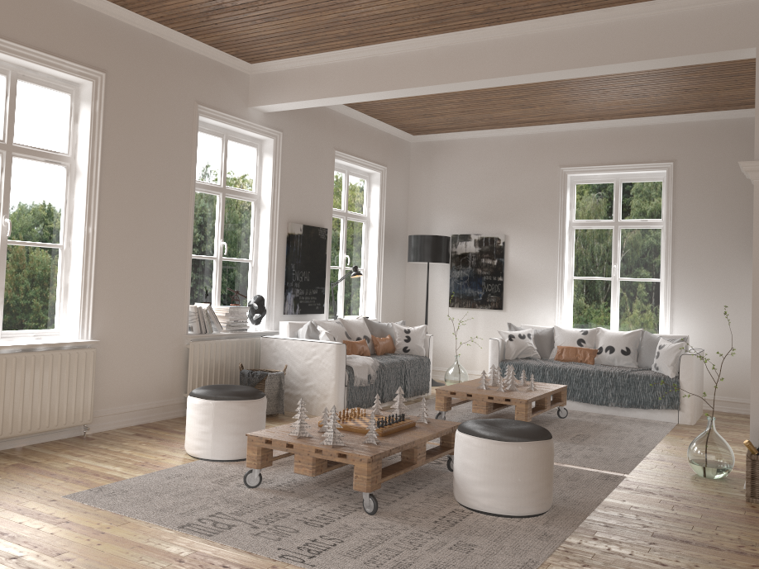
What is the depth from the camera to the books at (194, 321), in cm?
619.0
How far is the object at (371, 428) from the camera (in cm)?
390.1
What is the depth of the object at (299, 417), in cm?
399.6
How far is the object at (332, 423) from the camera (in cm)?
380.6
